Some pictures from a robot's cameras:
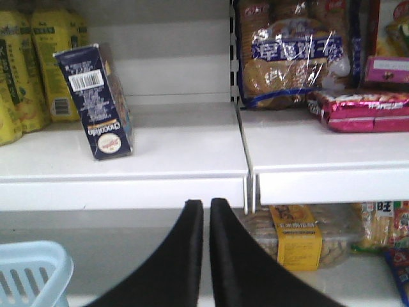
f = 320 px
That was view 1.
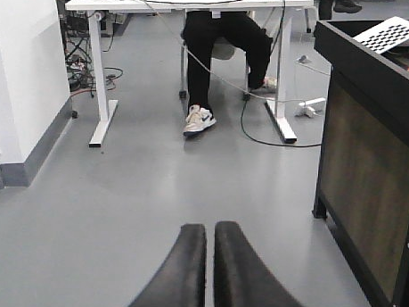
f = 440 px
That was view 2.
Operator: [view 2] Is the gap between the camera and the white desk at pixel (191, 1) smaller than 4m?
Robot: yes
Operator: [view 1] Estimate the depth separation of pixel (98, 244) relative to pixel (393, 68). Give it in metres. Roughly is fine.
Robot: It's 0.29m farther away.
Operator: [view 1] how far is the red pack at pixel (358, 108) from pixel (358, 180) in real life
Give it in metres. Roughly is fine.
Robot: It comes to 0.11m.
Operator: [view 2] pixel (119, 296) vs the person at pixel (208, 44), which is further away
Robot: I think the person at pixel (208, 44).
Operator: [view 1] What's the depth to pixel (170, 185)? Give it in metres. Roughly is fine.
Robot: Roughly 0.31m.
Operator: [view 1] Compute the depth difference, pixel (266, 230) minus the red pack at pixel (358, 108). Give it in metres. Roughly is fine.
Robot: 0.20m farther.
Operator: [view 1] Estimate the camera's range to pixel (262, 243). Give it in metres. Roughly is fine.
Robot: Maybe 0.56m.
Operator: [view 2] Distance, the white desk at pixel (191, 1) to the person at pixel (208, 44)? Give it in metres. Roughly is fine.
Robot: Just about 0.55m.
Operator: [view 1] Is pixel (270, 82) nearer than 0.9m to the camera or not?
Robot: yes
